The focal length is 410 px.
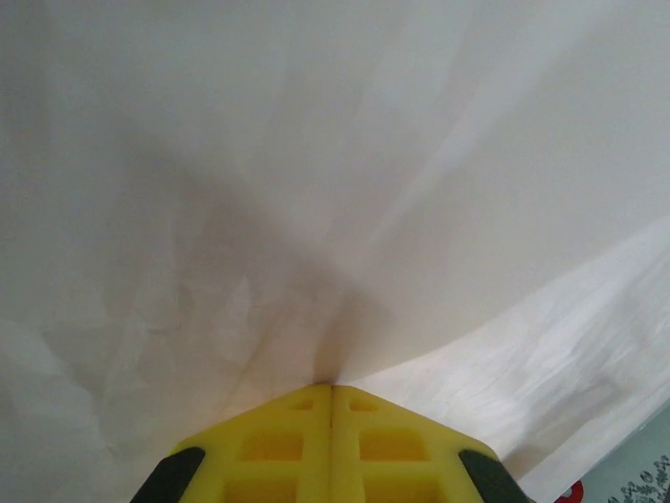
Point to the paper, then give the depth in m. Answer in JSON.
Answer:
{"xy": [314, 189], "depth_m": 0.064}

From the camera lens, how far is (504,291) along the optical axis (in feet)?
0.361

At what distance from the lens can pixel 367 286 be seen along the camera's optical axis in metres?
0.084

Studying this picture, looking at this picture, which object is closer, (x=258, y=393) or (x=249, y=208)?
(x=249, y=208)

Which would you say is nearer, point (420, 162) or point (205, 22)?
point (205, 22)

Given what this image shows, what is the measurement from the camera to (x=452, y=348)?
117mm

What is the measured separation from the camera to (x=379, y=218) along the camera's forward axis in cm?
7.4

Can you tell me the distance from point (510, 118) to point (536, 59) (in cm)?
1.0

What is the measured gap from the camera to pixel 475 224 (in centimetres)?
8.7

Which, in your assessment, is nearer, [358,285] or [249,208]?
[249,208]

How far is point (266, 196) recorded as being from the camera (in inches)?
2.44

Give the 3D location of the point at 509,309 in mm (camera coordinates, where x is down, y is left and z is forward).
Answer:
(16, -52, 118)

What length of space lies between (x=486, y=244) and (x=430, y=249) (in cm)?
1.6

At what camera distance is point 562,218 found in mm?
101

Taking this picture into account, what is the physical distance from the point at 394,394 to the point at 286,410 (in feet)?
0.156

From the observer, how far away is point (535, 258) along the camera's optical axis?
0.351ft

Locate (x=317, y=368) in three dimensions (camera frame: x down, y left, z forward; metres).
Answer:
(0.026, 0.002, 0.093)

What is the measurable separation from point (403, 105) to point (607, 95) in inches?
1.90
